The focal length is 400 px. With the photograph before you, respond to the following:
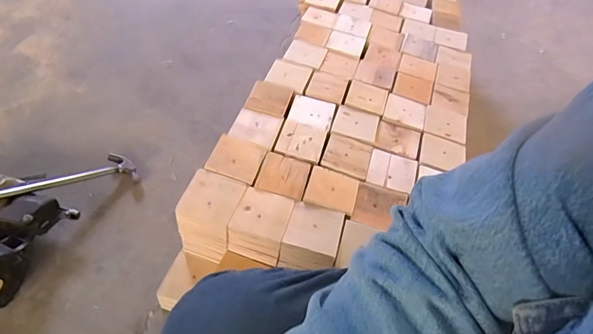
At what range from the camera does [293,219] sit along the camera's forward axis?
2.255 ft

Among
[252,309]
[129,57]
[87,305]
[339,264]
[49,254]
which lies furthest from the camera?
[129,57]

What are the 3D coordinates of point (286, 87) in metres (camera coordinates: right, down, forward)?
(-0.023, -0.179, 0.909)

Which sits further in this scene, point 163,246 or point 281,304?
point 163,246

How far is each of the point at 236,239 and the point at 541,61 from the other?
5.007 ft

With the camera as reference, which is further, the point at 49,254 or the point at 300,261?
the point at 49,254

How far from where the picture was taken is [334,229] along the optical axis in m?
0.686

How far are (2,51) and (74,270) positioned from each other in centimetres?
83.1

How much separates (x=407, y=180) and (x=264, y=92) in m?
0.360

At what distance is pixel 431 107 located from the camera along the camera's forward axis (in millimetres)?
930

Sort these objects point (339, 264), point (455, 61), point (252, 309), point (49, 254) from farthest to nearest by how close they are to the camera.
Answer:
point (455, 61) → point (49, 254) → point (339, 264) → point (252, 309)

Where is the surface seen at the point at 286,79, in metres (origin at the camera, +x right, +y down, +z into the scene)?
(-0.024, -0.204, 0.932)

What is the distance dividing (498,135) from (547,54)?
2.308 feet

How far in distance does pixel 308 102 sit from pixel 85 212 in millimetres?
568

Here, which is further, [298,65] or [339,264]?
[298,65]

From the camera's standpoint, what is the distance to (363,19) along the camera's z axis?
1.136m

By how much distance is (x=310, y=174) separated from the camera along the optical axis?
76.7cm

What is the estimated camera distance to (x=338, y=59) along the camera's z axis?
0.998 meters

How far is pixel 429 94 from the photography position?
0.962m

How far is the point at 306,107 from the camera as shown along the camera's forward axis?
2.905 ft

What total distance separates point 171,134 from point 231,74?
1.025 feet

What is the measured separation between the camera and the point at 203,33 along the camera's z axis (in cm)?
139.3

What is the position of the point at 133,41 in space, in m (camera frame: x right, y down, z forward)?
(-0.531, -0.411, 1.311)
